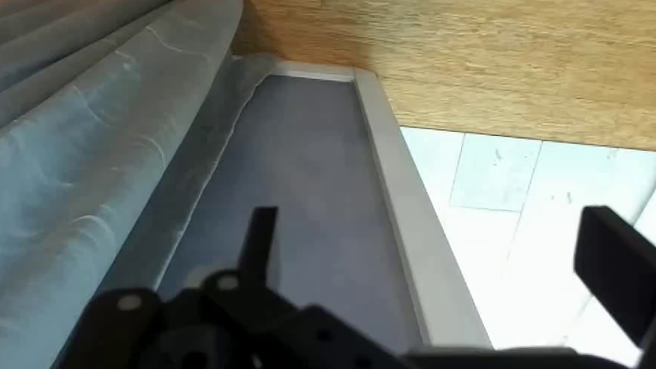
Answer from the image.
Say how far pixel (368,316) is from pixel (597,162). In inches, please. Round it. 47 inches
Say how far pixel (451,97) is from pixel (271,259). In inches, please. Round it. 51 inches
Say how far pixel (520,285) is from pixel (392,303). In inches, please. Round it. 49 inches
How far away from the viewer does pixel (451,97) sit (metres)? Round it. 1.36 metres
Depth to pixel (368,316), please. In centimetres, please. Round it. 50 centimetres
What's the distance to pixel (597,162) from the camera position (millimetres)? 1459 millimetres
